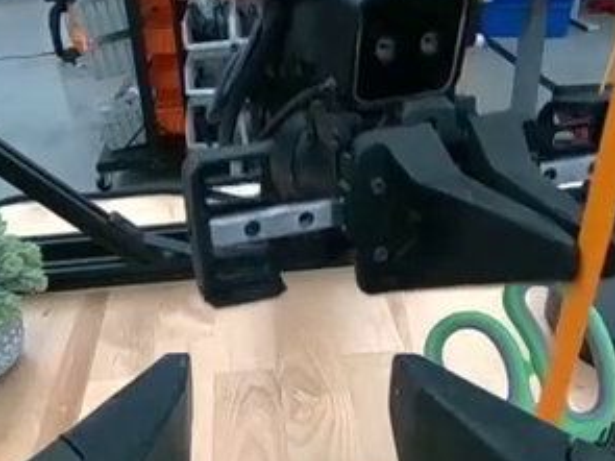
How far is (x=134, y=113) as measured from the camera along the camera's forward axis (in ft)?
8.64

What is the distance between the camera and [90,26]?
8.359 ft

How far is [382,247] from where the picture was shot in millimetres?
240

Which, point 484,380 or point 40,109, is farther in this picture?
point 40,109

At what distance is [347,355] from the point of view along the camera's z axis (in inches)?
19.66

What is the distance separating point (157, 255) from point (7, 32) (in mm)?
4958

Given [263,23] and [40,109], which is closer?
[263,23]

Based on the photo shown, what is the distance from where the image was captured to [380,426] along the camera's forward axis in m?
0.44

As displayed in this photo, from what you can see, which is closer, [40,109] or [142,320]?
[142,320]

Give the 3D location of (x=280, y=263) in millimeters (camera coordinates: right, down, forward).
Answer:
(-11, 13, 258)

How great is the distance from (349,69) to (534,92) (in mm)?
2439

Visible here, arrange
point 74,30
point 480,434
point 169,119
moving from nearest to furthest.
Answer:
point 480,434, point 169,119, point 74,30

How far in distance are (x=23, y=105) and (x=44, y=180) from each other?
3438mm

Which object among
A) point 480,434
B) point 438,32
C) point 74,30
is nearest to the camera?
point 480,434

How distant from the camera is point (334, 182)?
25.3 cm

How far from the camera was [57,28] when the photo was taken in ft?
14.21

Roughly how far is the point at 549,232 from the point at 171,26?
92.72 inches

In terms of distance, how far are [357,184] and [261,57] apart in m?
0.12

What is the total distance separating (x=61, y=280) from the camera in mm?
579

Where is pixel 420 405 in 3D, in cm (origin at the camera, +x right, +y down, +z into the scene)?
(1.5, 2.4, 9.3)

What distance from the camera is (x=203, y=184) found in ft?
0.78

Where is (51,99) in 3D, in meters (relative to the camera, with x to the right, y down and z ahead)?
(-1.435, -0.735, 3.664)

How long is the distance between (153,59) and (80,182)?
58.4 cm
